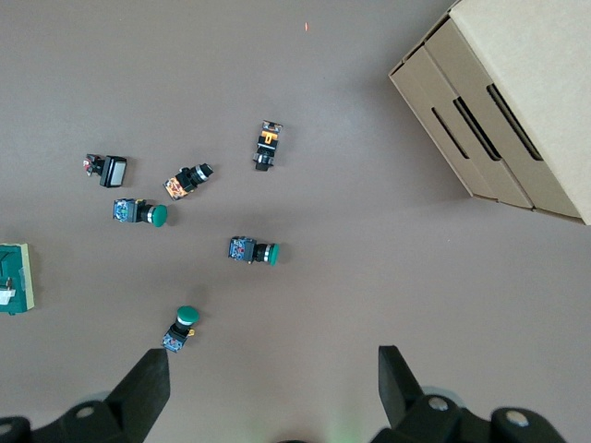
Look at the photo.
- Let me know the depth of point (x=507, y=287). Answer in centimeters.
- Maybe 61.4 cm.
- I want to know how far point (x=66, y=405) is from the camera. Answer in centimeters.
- Looks like 68.1 cm.
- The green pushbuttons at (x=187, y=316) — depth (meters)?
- Somewhere near 0.610 m.
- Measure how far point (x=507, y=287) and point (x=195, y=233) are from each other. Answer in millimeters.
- It's about 546 mm.
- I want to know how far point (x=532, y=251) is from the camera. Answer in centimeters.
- It's 60.1 cm away.
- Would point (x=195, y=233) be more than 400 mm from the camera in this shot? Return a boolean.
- True
